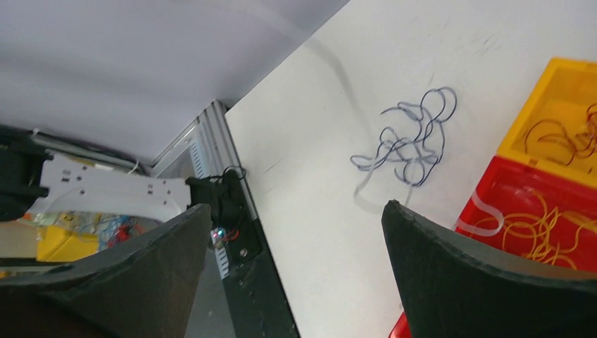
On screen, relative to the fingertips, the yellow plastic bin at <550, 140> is higher.
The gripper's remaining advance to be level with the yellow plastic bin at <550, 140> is 17.9 cm.
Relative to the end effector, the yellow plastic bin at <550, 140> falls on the right.
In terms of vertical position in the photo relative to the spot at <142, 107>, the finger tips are further down.
